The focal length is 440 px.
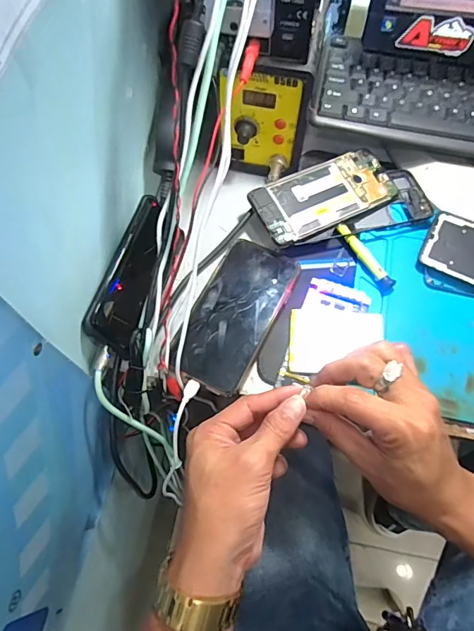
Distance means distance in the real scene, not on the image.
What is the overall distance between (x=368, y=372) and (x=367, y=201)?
0.24m

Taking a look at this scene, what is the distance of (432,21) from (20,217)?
0.43m

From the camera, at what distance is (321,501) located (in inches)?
21.59

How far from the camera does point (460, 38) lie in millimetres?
435

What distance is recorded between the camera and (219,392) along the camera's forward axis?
40.3 centimetres

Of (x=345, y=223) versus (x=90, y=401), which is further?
(x=345, y=223)

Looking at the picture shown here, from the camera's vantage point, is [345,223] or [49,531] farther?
[345,223]

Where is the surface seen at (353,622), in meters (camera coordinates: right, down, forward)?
(0.131, 0.348, 0.496)

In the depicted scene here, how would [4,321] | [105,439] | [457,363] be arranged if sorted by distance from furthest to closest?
1. [105,439]
2. [457,363]
3. [4,321]

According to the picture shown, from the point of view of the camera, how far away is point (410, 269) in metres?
0.45

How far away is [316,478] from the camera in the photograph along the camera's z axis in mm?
553

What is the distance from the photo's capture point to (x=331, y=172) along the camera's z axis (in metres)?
0.48

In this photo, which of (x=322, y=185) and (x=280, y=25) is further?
(x=322, y=185)

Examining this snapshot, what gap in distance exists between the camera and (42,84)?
0.866ft

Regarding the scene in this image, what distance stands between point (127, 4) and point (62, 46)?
0.11 metres

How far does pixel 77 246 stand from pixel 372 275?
0.28 m

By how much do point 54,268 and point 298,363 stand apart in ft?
0.74

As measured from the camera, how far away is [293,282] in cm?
44.2

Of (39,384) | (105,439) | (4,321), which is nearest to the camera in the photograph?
(4,321)

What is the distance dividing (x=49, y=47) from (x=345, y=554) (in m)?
0.59

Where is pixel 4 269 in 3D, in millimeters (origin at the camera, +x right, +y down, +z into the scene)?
(-135, -27, 255)

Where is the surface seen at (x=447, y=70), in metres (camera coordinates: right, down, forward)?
(0.234, -0.273, 0.488)

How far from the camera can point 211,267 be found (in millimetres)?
453
